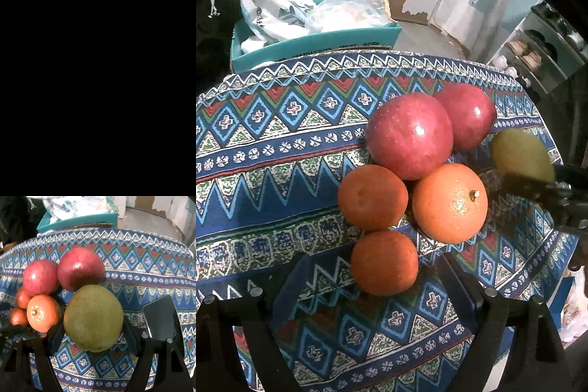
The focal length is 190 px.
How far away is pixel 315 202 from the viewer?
0.13 m

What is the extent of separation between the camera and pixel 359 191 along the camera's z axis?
0.365ft

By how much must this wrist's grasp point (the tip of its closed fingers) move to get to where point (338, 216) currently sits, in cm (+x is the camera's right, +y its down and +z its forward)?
(-2.7, -2.4, 1.0)

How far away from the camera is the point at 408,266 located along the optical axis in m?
0.11

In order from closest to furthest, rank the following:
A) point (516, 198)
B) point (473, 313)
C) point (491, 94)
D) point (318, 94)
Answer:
point (473, 313), point (318, 94), point (516, 198), point (491, 94)

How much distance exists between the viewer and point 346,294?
0.12 m

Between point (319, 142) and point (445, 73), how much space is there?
0.20m

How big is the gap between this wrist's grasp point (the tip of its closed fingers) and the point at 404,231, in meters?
0.04

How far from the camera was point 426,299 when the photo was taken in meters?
0.14

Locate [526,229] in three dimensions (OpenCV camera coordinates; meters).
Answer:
(0.187, 0.043, 0.202)

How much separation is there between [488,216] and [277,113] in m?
0.24

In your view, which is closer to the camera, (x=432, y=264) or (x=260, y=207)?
(x=260, y=207)

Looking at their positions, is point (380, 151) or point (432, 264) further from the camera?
point (432, 264)

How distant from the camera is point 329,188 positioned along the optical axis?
14.1cm

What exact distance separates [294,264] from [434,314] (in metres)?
0.12

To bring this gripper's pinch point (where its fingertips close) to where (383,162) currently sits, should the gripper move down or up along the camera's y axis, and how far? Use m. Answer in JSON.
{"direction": "up", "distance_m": 0.063}

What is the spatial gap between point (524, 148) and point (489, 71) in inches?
9.45

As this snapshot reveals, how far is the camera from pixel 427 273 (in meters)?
0.15

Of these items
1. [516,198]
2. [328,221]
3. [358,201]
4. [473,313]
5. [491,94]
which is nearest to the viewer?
[473,313]

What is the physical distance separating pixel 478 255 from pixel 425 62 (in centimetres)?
24.4

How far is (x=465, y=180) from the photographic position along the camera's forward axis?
0.13 meters

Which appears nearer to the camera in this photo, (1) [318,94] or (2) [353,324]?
(2) [353,324]

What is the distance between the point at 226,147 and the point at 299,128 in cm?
7.0

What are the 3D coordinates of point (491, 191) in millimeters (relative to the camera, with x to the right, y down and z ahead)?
(123, -6, 203)

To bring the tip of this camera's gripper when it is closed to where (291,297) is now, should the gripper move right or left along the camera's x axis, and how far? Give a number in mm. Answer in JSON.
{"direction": "left", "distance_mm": 35}

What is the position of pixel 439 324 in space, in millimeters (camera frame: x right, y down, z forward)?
(46, 113, 132)

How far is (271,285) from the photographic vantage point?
0.06m
